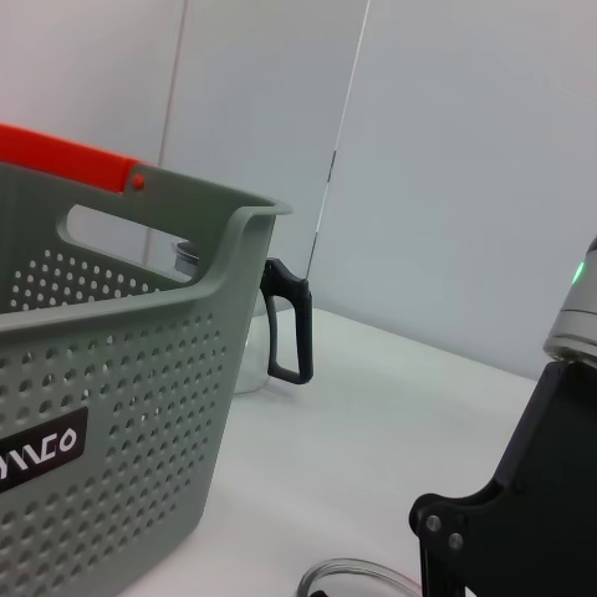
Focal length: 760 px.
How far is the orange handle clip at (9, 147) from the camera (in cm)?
49.3
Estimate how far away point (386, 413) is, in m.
0.70
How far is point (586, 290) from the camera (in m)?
0.30
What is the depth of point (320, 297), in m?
1.05
